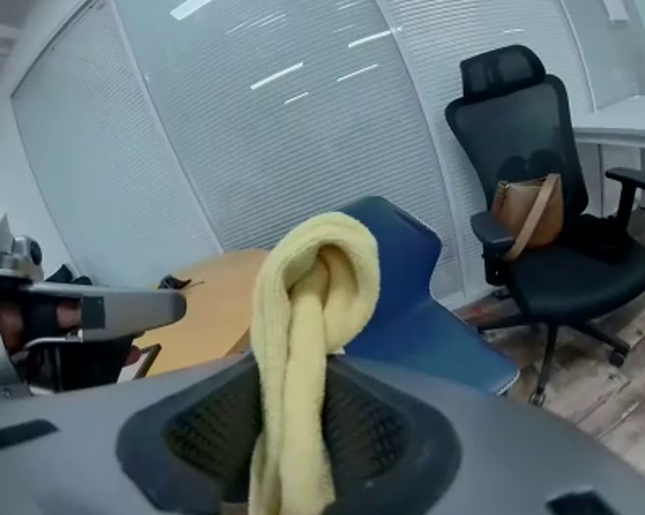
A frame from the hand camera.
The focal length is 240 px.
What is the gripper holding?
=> A yellow cloth
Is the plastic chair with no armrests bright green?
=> No, it's blue.
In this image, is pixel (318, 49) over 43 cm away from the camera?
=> Yes.
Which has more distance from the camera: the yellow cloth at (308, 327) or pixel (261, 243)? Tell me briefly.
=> It would be pixel (261, 243).
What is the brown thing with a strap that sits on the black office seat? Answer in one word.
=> Bag
